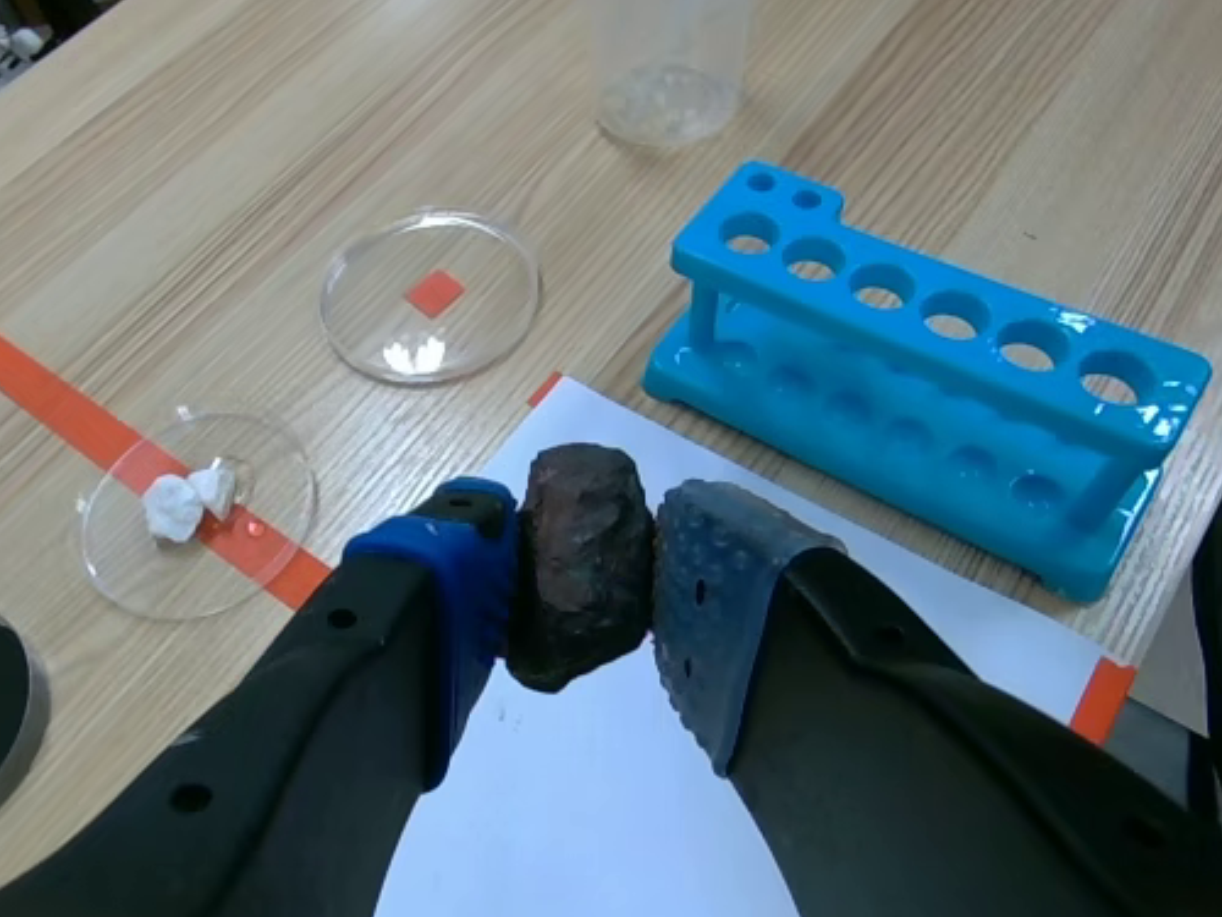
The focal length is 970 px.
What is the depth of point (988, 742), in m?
0.074
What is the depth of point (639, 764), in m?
0.293
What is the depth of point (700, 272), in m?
0.301
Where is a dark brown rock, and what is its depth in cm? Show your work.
Location: (585, 524)
Edges: (576, 676), (597, 445)
Size in the image = √((597 - 576)² + (676 - 445)²) = 232 px
Actual size ≈ 3.1 cm
Distance from the camera = focal length × actual size / size in the image = 970 × 3.1 / 232 = 13.0 cm
